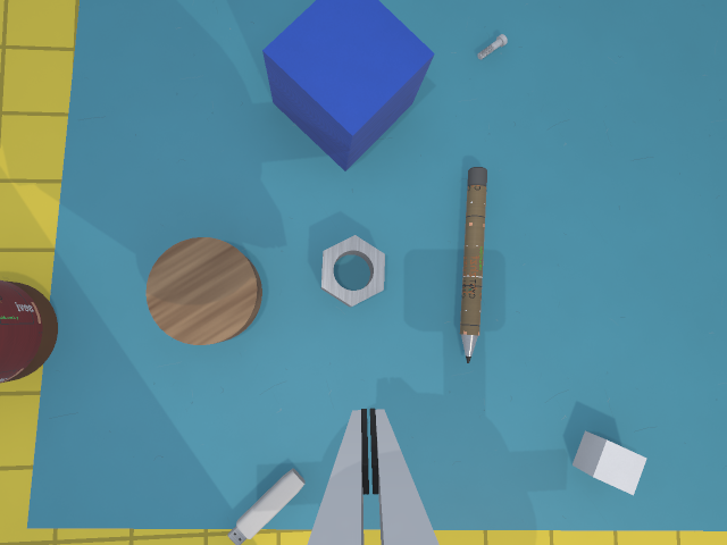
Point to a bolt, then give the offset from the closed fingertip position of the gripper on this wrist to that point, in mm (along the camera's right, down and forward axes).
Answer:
[494, 45], offset (74, -184, 110)

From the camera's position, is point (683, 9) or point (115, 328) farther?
point (683, 9)

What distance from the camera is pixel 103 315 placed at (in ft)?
0.856

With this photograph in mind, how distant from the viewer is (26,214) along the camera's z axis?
263 mm

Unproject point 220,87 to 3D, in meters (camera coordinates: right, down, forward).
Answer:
(-0.079, -0.102, 0.278)

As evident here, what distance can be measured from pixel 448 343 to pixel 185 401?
14.2 cm

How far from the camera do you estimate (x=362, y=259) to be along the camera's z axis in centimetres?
27.6

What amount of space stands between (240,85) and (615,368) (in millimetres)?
263

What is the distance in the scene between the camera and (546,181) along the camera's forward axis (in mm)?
290

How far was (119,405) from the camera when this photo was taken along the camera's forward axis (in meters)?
0.258

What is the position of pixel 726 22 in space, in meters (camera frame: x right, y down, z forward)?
(0.224, -0.155, 0.311)

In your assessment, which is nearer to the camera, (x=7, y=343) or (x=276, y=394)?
(x=7, y=343)

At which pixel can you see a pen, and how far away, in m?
(473, 259), 0.271 m

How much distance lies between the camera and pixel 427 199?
0.283 metres

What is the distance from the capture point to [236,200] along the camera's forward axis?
0.273 m

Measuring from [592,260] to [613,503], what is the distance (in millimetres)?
135

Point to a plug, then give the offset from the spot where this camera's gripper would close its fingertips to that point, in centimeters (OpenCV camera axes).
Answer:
[267,506], offset (-5.0, 6.4, 7.3)

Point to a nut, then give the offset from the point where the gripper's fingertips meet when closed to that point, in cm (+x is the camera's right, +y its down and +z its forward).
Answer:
(361, 252), offset (-0.3, -6.4, 8.1)

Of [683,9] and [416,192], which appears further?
[683,9]

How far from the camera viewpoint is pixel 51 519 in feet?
0.820

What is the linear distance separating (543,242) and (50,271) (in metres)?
0.267

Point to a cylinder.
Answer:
(203, 291)

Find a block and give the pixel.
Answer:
(609, 462)
